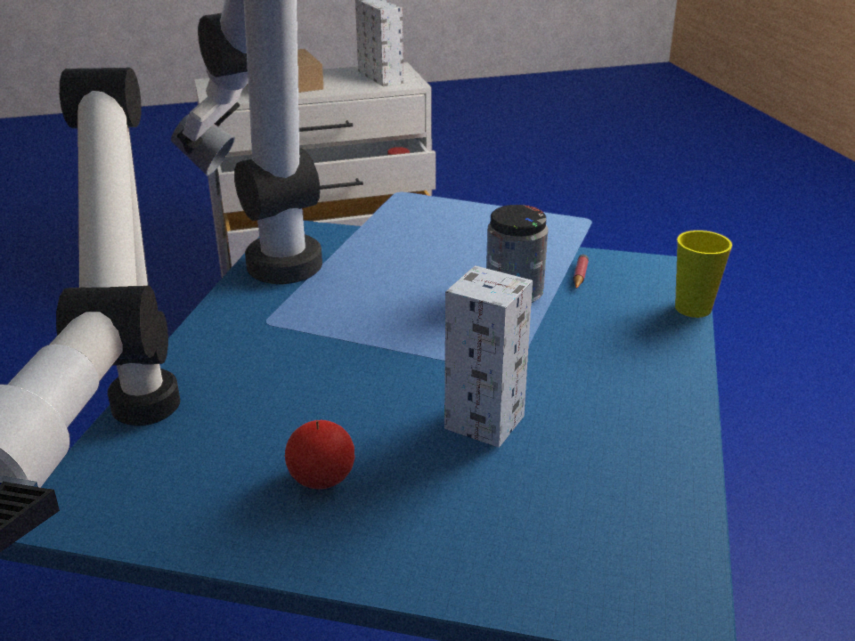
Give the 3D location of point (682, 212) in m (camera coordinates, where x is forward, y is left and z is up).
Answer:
(3.366, -0.944, 0.401)

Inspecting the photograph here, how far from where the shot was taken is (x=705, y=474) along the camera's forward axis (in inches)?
39.70

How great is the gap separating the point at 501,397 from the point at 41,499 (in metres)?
0.541

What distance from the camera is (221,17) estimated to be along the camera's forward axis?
133.5 centimetres

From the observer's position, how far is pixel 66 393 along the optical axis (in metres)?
0.674

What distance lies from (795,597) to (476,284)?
1198 mm

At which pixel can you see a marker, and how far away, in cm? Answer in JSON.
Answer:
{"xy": [581, 270], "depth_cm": 138.9}

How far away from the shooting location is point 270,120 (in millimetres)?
1264

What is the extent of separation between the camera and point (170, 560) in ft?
2.959

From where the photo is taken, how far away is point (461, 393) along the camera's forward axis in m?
1.041

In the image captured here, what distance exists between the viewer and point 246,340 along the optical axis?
49.26 inches

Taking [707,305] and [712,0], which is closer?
[707,305]

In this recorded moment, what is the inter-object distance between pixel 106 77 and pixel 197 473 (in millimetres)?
436

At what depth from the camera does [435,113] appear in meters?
4.353

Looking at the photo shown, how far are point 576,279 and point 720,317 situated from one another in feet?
4.906

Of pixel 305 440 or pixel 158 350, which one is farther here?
pixel 158 350

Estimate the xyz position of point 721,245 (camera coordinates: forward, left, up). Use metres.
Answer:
(1.283, -0.415, 0.106)

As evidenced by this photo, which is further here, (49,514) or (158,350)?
(158,350)

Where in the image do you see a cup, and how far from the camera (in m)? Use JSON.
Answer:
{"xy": [699, 271], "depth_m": 1.253}
